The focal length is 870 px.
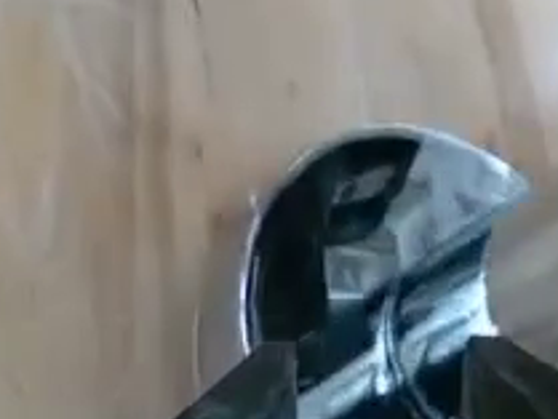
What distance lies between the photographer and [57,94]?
16.4 cm

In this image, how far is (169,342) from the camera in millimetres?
153

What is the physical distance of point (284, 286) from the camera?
0.147 meters

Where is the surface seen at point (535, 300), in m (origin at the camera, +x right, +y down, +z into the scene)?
(0.037, 0.013, 0.124)

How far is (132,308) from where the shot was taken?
0.152 metres

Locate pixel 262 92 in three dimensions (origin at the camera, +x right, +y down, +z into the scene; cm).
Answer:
(-0.3, -2.5, 19.0)

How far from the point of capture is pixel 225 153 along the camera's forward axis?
0.177 m

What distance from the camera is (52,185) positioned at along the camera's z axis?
15.5cm

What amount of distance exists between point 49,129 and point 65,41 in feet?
0.068

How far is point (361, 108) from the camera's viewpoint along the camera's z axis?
202mm

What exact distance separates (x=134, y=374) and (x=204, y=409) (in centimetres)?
6.6

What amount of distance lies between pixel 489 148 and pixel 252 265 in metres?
0.094

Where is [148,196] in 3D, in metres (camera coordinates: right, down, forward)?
(-0.024, -0.002, 0.164)

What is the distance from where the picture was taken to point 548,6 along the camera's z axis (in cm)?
26.0

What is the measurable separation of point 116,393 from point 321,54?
0.097 m

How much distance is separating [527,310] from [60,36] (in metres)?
0.102

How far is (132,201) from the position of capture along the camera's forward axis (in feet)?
0.530
